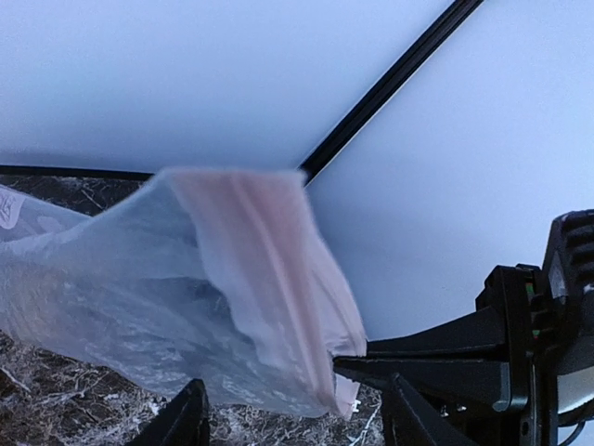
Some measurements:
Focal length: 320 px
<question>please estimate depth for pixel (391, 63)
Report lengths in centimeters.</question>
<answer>55.2 centimetres.</answer>
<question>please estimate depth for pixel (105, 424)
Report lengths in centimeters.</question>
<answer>23.1 centimetres.</answer>
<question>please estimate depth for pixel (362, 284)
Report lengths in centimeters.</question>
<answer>64.8 centimetres.</answer>
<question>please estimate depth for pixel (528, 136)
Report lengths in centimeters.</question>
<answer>41.9 centimetres.</answer>
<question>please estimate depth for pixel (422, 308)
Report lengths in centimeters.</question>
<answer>55.5 centimetres.</answer>
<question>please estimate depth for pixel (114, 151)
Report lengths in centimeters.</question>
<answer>42.6 centimetres.</answer>
